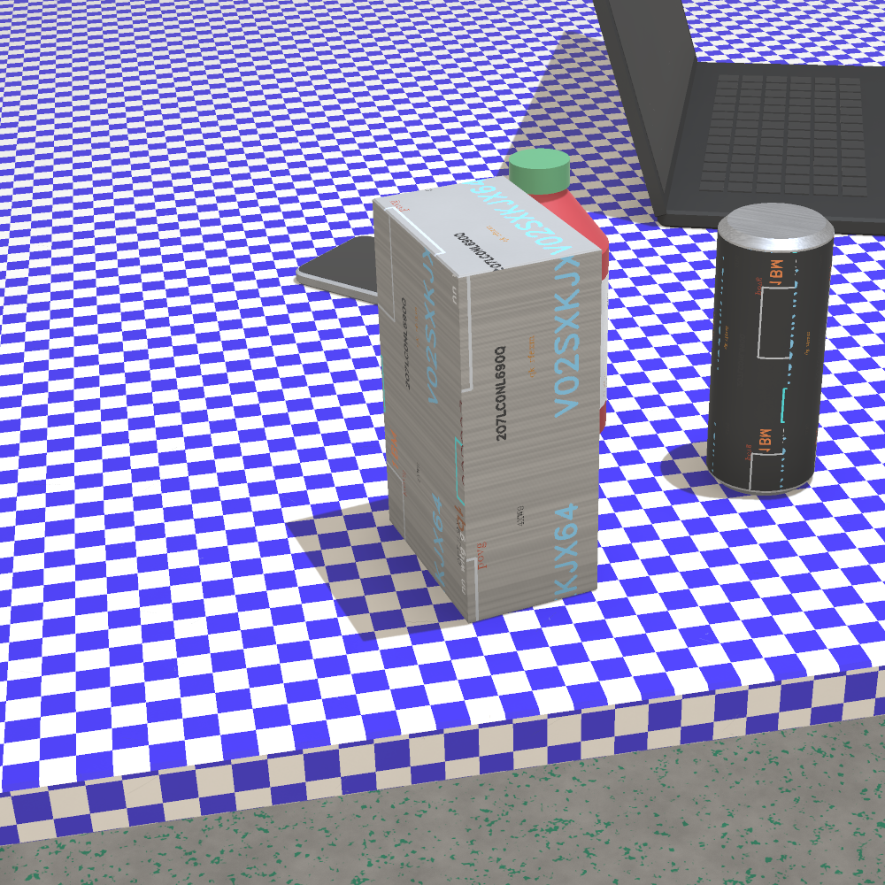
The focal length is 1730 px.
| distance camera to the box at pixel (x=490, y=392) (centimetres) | 70.4 |
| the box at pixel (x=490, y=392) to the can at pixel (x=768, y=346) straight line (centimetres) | 16.3 |
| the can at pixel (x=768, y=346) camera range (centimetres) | 79.9 |
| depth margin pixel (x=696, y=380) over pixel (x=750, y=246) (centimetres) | 17.1 |
